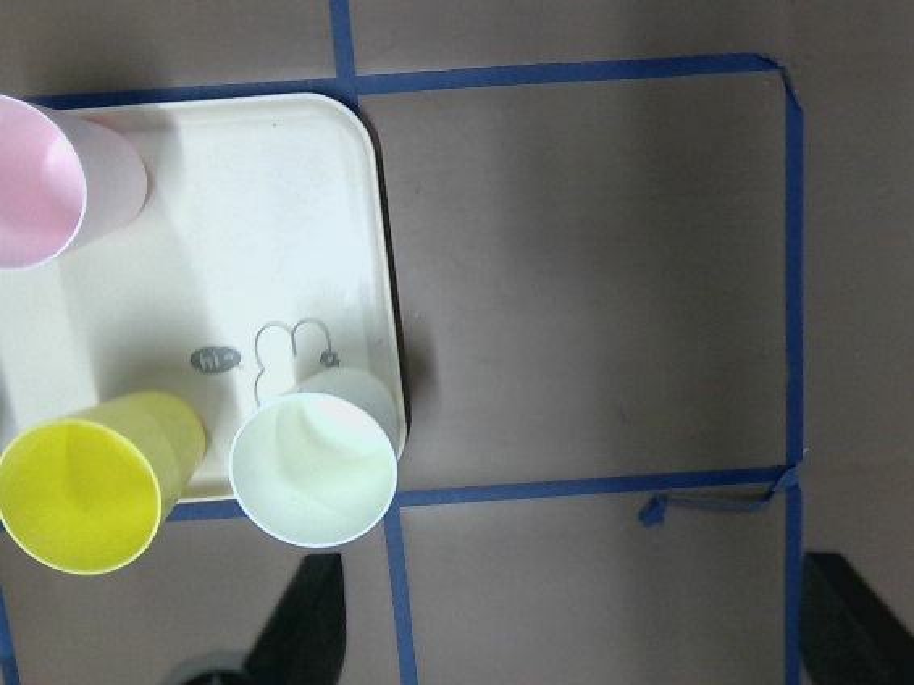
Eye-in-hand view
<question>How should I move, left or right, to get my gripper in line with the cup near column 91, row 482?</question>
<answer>Left, I think.</answer>
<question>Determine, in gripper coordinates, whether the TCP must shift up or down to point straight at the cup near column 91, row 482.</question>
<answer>Shift down.</answer>
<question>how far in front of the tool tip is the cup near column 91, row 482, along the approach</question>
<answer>The cup near column 91, row 482 is 0.222 meters ahead.</answer>
